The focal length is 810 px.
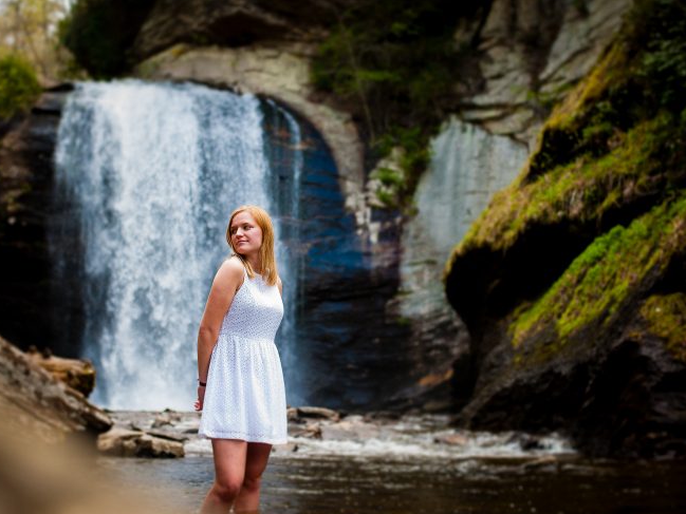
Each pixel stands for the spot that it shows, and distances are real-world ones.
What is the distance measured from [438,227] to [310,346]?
14.6ft

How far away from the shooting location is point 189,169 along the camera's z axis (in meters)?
20.2

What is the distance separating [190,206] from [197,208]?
158mm

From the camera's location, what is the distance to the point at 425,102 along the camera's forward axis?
2192 cm

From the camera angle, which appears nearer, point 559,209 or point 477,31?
point 559,209

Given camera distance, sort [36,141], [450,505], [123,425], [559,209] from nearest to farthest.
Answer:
[450,505]
[123,425]
[559,209]
[36,141]

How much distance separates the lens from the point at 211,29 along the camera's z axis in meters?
24.1

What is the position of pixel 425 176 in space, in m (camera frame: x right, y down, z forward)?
(2.15, -2.09, 21.16)

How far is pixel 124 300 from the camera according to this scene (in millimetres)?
18234

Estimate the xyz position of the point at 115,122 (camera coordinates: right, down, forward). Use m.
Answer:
(-5.65, -3.34, 20.30)

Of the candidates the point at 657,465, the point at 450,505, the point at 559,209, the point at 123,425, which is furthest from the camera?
the point at 559,209

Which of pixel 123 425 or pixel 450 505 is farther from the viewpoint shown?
pixel 123 425

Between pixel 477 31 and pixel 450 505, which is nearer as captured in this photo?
pixel 450 505

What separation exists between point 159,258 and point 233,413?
16.1 m

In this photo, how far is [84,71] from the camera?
28.3 metres

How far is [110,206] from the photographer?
19.3 meters

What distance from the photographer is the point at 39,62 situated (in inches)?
1336

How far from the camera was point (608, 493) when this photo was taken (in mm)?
5301

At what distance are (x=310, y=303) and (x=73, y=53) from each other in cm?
1322

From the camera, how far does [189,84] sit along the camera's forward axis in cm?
2284

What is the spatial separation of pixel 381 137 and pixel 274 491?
58.2 ft

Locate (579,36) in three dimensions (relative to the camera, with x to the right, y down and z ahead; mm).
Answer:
(5906, -5510, 20238)

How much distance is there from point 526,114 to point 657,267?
12513 millimetres
